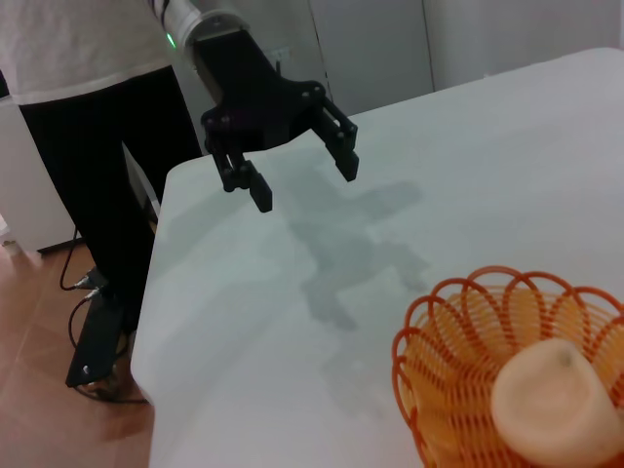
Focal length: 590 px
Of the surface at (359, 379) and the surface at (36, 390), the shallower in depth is the surface at (359, 379).
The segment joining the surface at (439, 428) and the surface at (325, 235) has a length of 21 cm.
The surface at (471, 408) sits 30 cm from the camera.
